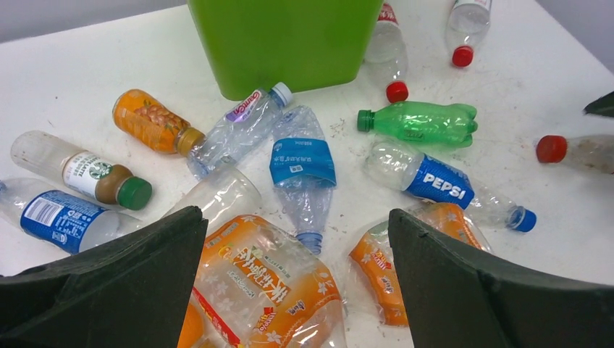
Does the green bottle at <418, 122> fall inside the right half of the frame?
[A] yes [B] no
Answer: A
After spinning the image half a turn, is the orange-labelled bottle at <143, 119> on the right-hand side?
[A] yes [B] no
Answer: A
Seen from the camera, does reaching the orange-labelled bottle at <143, 119> from its right put the hand between the green bottle at <418, 122> and the orange-labelled bottle at <143, 119>?
[A] no [B] yes
Answer: B
